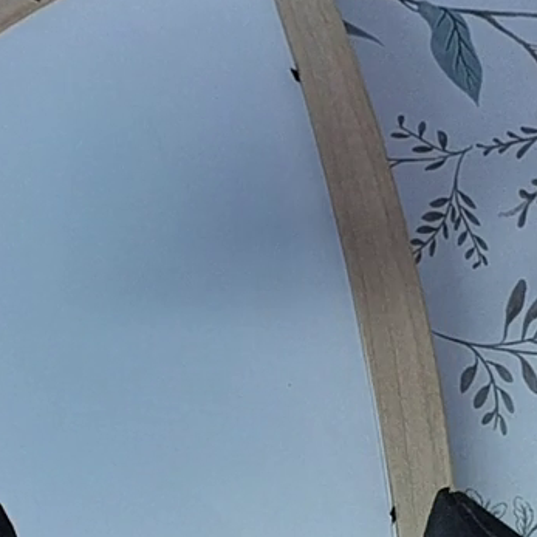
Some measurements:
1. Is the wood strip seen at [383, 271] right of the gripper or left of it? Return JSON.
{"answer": "right"}
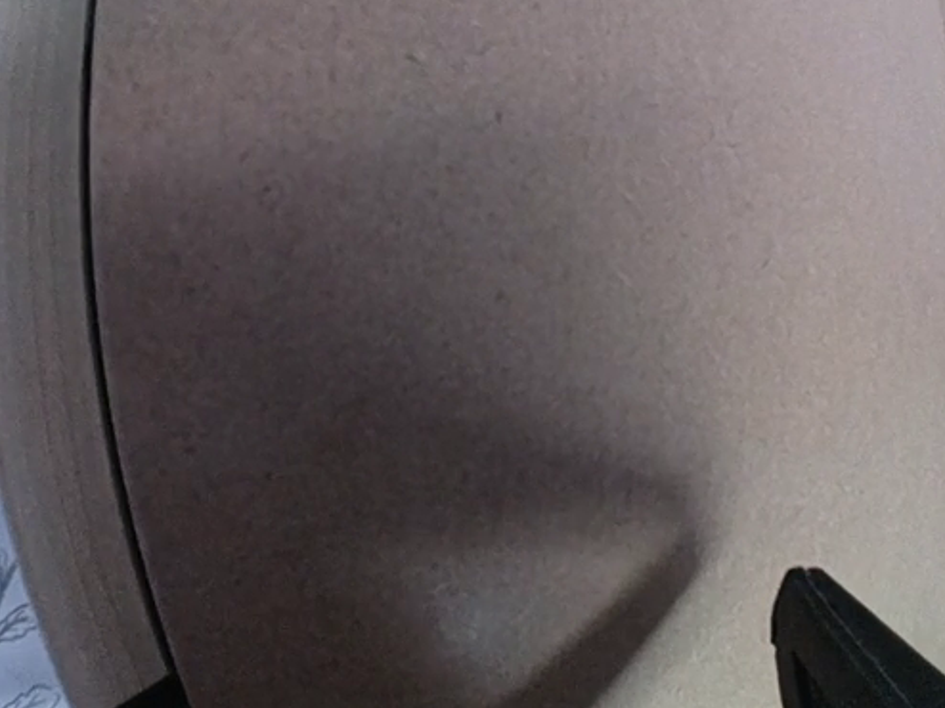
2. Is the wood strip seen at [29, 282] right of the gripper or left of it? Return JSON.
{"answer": "left"}
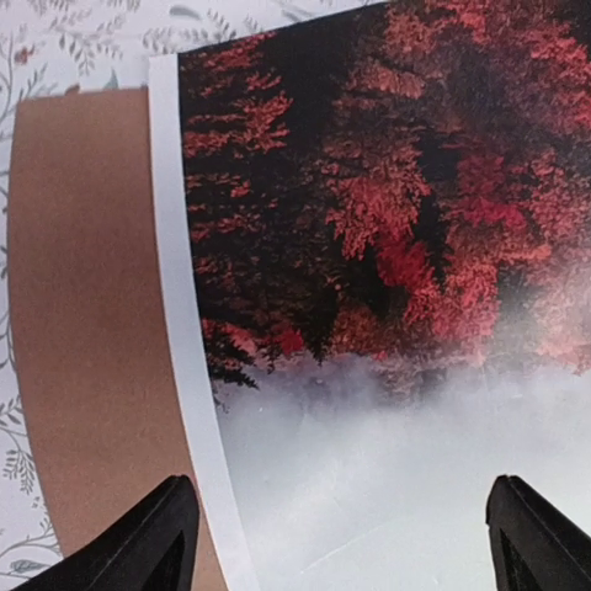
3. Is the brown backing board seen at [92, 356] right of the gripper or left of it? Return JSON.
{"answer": "left"}
